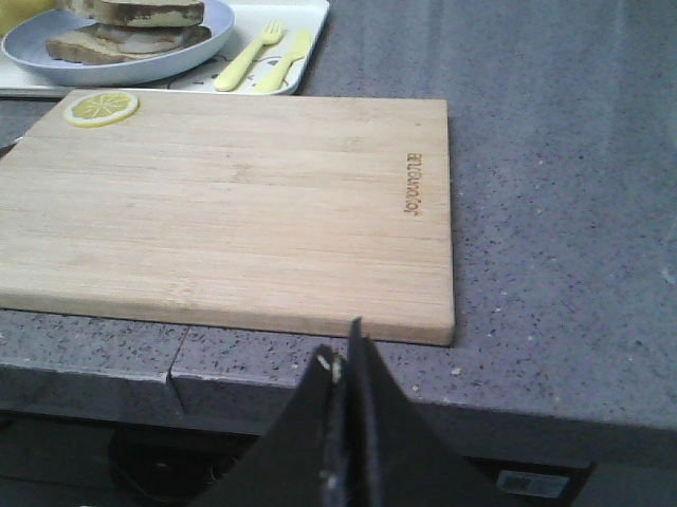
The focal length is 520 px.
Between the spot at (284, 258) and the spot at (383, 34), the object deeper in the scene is the spot at (383, 34).
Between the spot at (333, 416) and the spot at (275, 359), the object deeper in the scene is the spot at (275, 359).
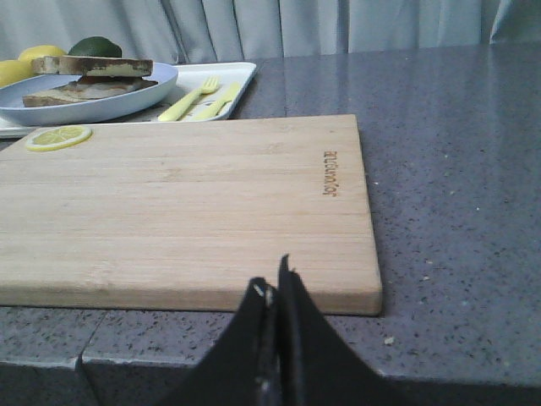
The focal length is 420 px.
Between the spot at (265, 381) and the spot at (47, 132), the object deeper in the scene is the spot at (47, 132).
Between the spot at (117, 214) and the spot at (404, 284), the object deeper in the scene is the spot at (117, 214).
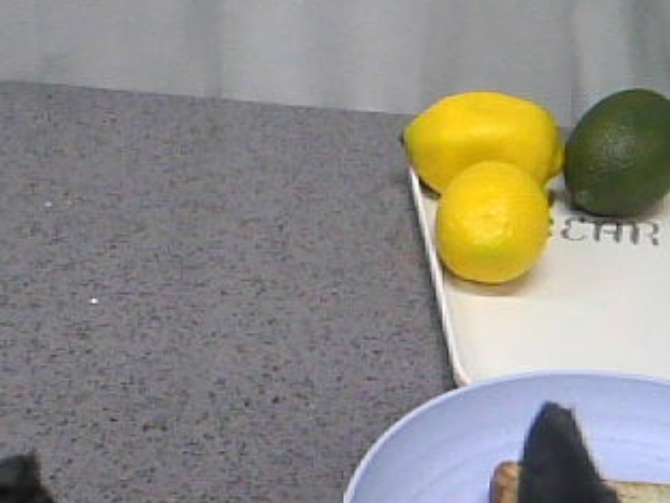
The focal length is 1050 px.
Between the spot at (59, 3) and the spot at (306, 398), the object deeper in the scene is the spot at (59, 3).
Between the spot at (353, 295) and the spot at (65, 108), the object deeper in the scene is the spot at (65, 108).
